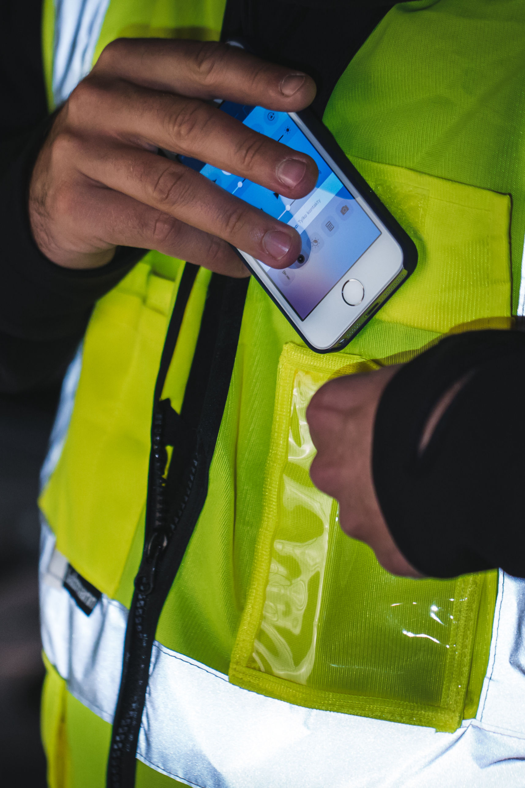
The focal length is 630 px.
Can I get the width of the white smartphone?
67 mm.
Before I do anything, I need to know how wide the phone screen is.
53 mm.
check: width of the clear plastic id pocket at (349, 596) < 70 mm? Yes or no?
No.
Which measures more along its longest side: the white smartphone or the clear plastic id pocket at (349, 596)?
The clear plastic id pocket.
